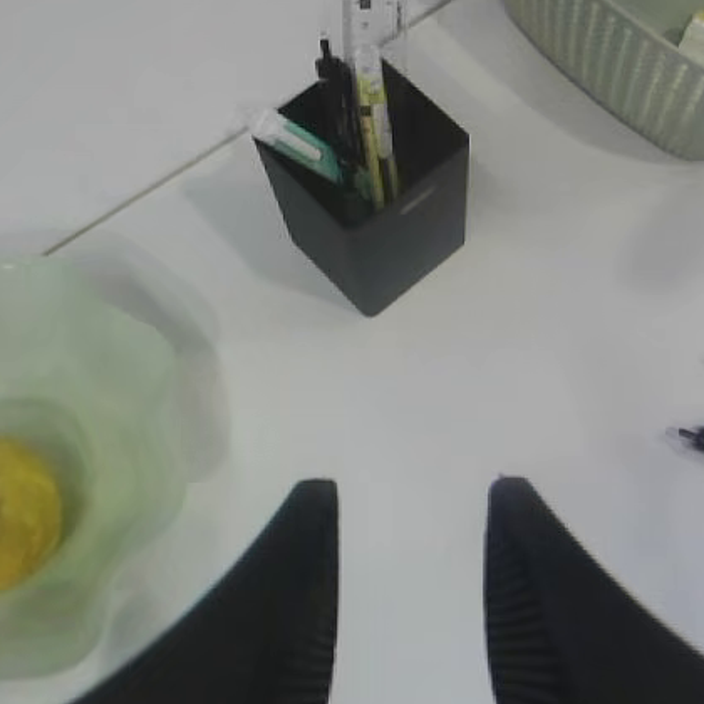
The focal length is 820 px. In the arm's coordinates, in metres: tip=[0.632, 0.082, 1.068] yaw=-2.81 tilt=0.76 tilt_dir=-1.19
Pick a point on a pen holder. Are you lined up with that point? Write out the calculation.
Pen holder: at (372, 252)
Where the gripper would land if lowered straight down: (431, 626)
Offset right in the picture ≈ -0.025 m
Offset up in the picture ≈ 0.163 m
Picture right, in the arm's axes = (cos(yaw), sin(yaw)) = (cos(-2.81), sin(-2.81)) = (-0.946, -0.326)
Picture up, in the arm's axes = (-sin(yaw), cos(yaw)) = (0.326, -0.946)
Move = offset right × picture right + offset up × picture up = -0.025 × (-0.946, -0.326) + 0.163 × (0.326, -0.946) = (0.077, -0.146) m
New position = tip + move = (0.632, 0.082) + (0.077, -0.146) = (0.709, -0.064) m
Distance to move = √(0.077² + (-0.146)²) = 0.165 m
Lined up (within 0.02 m)? 0.165 ≥ 0.02, so no
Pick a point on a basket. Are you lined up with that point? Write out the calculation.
Basket: at (607, 12)
Where the gripper would land if lowered straight down: (431, 626)
Offset right in the picture ≈ 0.092 m
Offset up in the picture ≈ 0.289 m
Picture right, in the arm's axes = (cos(yaw), sin(yaw)) = (cos(-2.81), sin(-2.81)) = (-0.946, -0.326)
Picture up, in the arm's axes = (-sin(yaw), cos(yaw)) = (0.326, -0.946)
Move = offset right × picture right + offset up × picture up = 0.092 × (-0.946, -0.326) + 0.289 × (0.326, -0.946) = (0.007, -0.303) m
New position = tip + move = (0.632, 0.082) + (0.007, -0.303) = (0.639, -0.221) m
Distance to move = √(0.007² + (-0.303)²) = 0.303 m
Lined up (within 0.02 m)? 0.303 ≥ 0.02, so no
